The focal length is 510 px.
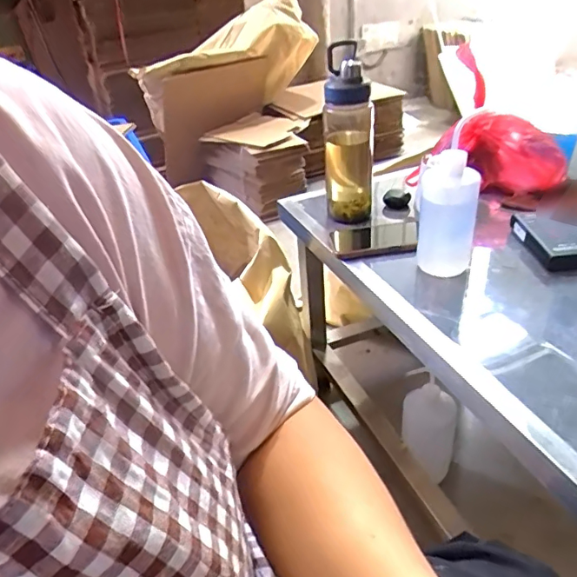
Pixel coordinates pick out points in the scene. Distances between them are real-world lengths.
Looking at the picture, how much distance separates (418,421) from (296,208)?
1.423 feet

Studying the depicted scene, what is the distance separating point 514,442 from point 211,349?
1.177 feet

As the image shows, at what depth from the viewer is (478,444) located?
3.125 ft

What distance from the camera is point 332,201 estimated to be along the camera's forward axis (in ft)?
2.865

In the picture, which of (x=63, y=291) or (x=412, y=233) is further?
(x=412, y=233)

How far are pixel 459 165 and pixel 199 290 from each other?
480mm

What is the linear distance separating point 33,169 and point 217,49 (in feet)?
5.995

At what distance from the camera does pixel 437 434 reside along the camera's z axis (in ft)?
2.894

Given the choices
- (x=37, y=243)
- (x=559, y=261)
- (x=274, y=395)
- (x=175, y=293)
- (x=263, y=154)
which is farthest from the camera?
(x=263, y=154)

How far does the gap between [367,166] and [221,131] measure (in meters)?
1.269

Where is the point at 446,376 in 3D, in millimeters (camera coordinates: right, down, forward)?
(171, 96, 557)

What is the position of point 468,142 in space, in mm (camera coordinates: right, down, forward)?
(295, -238, 839)

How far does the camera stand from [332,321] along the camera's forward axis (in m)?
1.287

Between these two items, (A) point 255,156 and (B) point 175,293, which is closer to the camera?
(B) point 175,293

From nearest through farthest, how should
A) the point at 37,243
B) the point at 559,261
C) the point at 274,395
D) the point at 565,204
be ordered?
the point at 37,243 < the point at 274,395 < the point at 559,261 < the point at 565,204

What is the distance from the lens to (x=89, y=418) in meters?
0.178

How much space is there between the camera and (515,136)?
0.811m

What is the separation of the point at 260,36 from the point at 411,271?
4.543 feet

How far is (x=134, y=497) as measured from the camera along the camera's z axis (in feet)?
0.600

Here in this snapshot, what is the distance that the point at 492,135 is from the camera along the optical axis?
33.66 inches

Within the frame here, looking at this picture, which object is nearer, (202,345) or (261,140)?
(202,345)

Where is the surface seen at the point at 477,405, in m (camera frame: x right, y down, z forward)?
(0.192, 0.119, 0.522)

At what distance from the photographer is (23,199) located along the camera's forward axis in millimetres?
182
